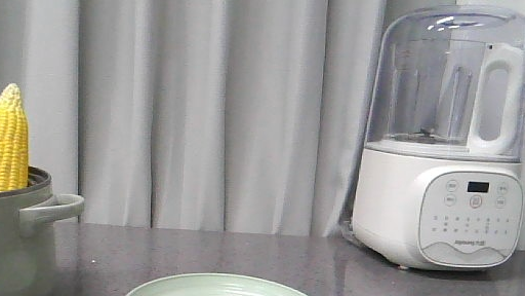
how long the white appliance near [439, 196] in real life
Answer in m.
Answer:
0.360 m.
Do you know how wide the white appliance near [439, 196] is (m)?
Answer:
0.227 m.
